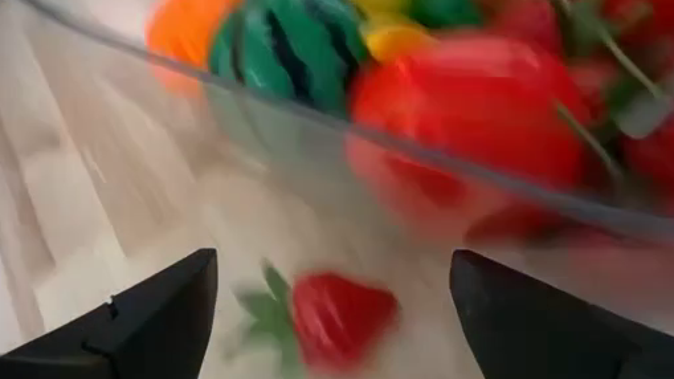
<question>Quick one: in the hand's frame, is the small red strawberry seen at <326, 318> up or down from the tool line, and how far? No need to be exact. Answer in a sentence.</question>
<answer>The up/down offset of the small red strawberry seen at <326, 318> from the tool axis, in the tool frame, is 2 cm down.</answer>
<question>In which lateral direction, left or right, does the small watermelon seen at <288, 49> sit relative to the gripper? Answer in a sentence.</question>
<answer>For alignment with the small watermelon seen at <288, 49>, the direction of travel is left.</answer>
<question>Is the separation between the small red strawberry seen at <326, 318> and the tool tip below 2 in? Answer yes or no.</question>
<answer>yes</answer>
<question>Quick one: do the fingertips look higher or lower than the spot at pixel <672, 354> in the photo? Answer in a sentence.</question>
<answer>The fingertips are higher in the photo.</answer>
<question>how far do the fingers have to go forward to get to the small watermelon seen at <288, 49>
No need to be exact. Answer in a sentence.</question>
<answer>The approach depth from the fingertips to the small watermelon seen at <288, 49> is about 4 cm.</answer>
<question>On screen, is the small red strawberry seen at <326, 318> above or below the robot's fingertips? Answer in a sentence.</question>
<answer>The small red strawberry seen at <326, 318> appears below the robot's fingertips in the image.</answer>
